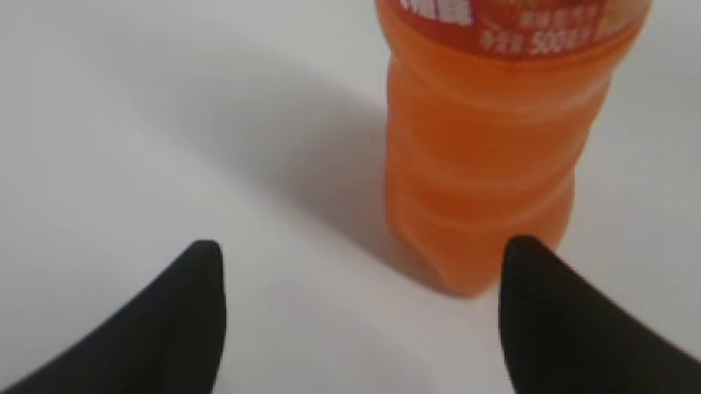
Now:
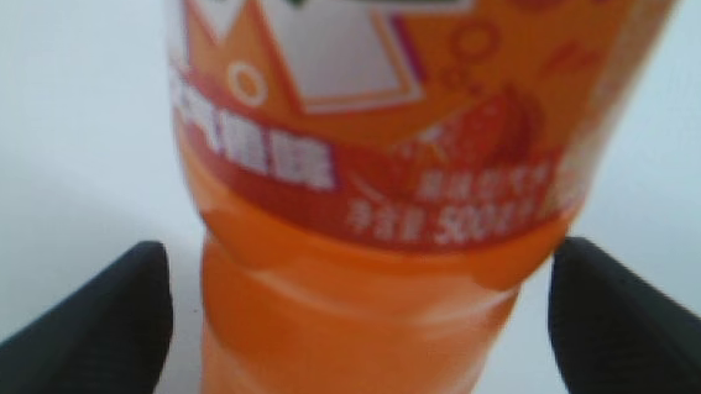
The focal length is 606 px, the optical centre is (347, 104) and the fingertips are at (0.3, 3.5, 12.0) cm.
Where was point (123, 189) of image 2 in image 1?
[317, 52]
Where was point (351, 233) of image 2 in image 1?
[482, 50]
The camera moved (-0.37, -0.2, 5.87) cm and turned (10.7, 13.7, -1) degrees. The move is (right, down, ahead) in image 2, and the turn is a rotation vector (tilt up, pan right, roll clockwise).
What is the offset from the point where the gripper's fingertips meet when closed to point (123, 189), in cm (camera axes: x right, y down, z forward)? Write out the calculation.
In image 1: (317, 52)
Lens distortion: small
Corrected for the turn = (317, 52) rotated by (-10.7, -13.7, 1) degrees = (166, 164)
Parallax in x = 166 − 123 = 43 px
Pixels from centre = 166 − 347 = -181 px
Depth = (focal length × move right − pixels from centre × move ahead) ÷ parallax = (606 × (-0.37) − (-181) × 5.87) ÷ 43 = (-224.22 − (-1062.47)) ÷ 43 = 838.25 ÷ 43 = 19.5 cm
Right of the camera = (x − centre x) × depth ÷ focal length = (123 − 347) × 19.5 ÷ 606 = -7.2 cm
Down from the camera = (y − centre y) × depth ÷ focal length = (189 − 104) × 19.5 ÷ 606 = 2.7 cm
From the fingertips = (right, down, depth) − fingertips = (-7.2, 2.7, 19.5) − (0.3, 3.5, 12.0) = (-7.5, -0.8, 7.5) cm
If I closed now, would that point be between the fingertips? no
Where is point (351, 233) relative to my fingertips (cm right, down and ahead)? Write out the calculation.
In image 1: (482, 50)
Lens distortion: small
Corrected for the turn = (482, 50) rotated by (-10.7, -13.7, 1) degrees = (335, 165)
Parallax in y = 165 − 233 = -68 px
Pixels from centre = 165 − 104 = 61 px
Depth = (focal length × move down − pixels from centre × move ahead) ÷ parallax = (606 × (-0.2) − 61 × 5.87) ÷ (-68) = (-121.2 − 358.07) ÷ (-68) = -479.27 ÷ (-68) = 7.0 cm
Right of the camera = (x − centre x) × depth ÷ focal length = (351 − 347) × 7.0 ÷ 606 = 0.0 cm
Down from the camera = (y − centre y) × depth ÷ focal length = (233 − 104) × 7.0 ÷ 606 = 1.5 cm
From the fingertips = (right, down, depth) − fingertips = (0.0, 1.5, 7.0) − (0.3, 3.5, 12.0) = (-0.3, -2.0, -5.0) cm
If I closed now, would that point be between the fingertips? no
